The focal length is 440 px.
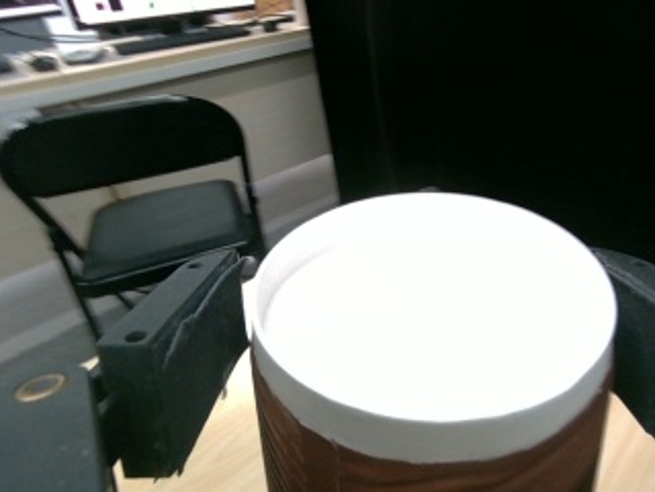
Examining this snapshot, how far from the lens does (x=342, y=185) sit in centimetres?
158.4

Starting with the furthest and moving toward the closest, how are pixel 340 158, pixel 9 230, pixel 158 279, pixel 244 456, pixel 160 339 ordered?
pixel 340 158 → pixel 9 230 → pixel 158 279 → pixel 244 456 → pixel 160 339

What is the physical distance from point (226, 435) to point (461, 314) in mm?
323

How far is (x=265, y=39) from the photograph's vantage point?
148.7 cm

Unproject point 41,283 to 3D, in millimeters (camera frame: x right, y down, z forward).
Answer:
(-849, 113, 1391)

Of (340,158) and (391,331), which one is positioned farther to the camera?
(340,158)

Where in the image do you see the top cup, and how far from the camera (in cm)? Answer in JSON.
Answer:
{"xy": [428, 316], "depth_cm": 7.5}

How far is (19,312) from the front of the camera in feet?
4.545

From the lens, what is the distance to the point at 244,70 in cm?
149.1

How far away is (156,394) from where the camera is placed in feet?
0.226

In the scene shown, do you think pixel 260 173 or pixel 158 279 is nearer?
pixel 158 279

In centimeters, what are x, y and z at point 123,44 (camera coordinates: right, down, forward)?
(-65.9, -65.7, 149.1)

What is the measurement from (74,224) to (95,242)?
32.5 cm

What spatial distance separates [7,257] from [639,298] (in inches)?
61.31

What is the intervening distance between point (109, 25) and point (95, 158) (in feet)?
2.984

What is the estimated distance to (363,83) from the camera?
1341 mm

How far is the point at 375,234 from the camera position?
9.6 cm

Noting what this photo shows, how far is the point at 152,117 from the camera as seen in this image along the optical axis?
83.4 centimetres
